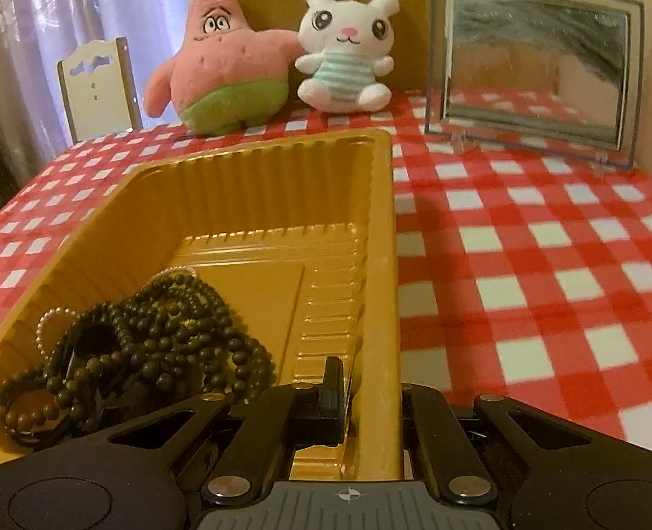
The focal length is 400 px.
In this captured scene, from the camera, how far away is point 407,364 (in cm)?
19.8

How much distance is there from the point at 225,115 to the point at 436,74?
26.6cm

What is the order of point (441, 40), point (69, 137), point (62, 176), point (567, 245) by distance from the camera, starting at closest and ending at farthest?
point (567, 245) → point (441, 40) → point (62, 176) → point (69, 137)

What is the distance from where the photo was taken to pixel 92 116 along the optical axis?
1360mm

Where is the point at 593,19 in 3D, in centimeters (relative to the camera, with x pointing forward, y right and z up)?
(26.7, 24.1, 22.8)

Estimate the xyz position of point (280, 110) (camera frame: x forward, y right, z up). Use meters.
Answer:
(0.550, -0.066, 0.217)

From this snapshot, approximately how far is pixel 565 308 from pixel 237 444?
0.683 ft

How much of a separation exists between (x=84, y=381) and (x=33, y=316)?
0.271ft

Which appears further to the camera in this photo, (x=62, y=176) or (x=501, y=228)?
(x=62, y=176)

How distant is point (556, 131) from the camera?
33.4cm

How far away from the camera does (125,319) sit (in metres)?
0.190

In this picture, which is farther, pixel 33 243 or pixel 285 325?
pixel 33 243

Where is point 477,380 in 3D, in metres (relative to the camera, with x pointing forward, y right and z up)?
(0.183, 0.072, -0.056)

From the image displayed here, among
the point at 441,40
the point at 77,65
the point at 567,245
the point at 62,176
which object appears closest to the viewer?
the point at 567,245

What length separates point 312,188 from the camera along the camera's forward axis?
0.286m

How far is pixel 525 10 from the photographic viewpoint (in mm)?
296

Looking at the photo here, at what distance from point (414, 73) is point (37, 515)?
611 millimetres

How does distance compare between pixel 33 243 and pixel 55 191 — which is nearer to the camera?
pixel 33 243

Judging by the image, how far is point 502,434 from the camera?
0.223 ft

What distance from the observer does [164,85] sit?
0.475 metres

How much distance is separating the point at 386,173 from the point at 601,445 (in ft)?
0.553

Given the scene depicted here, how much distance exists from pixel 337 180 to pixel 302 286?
3.19 inches

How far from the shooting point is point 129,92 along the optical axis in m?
1.306
